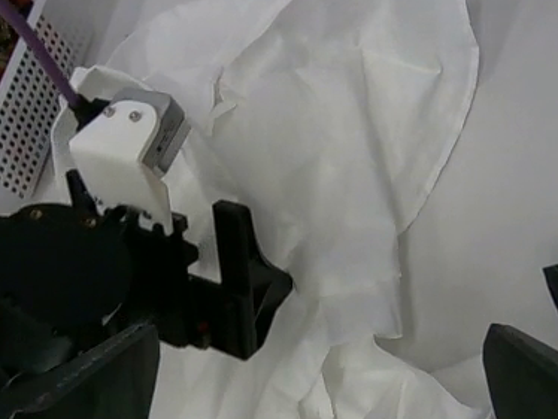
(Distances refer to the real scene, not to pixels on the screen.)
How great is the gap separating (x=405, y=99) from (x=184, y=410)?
0.334m

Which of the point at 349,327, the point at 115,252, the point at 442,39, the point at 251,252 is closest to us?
the point at 115,252

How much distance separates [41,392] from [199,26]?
653 mm

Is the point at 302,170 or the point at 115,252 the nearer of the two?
the point at 115,252

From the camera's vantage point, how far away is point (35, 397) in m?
0.097

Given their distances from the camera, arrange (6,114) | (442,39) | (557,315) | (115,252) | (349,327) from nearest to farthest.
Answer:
(115,252), (557,315), (349,327), (442,39), (6,114)

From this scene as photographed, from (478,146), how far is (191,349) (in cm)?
29.9

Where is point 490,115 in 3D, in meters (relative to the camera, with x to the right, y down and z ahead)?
(0.176, -0.078, 0.481)

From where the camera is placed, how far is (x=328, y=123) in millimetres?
511

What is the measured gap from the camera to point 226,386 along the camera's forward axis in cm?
48.1

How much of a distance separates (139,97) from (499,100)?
0.999 ft

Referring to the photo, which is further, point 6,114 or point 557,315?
point 6,114

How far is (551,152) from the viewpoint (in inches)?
17.44

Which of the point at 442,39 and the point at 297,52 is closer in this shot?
the point at 442,39

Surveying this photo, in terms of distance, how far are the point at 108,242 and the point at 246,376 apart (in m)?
0.254

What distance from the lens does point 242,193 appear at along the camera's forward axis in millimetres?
561

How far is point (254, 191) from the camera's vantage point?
0.554m

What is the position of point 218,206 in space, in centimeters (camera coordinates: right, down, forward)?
(-3.4, -0.1, 33.8)

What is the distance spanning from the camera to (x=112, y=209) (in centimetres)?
33.6

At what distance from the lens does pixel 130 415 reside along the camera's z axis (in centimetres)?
12.8

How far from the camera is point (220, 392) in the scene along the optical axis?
482 millimetres

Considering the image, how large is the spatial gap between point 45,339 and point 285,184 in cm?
32.7

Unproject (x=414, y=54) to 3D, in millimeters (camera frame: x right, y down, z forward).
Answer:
(123, -140, 532)
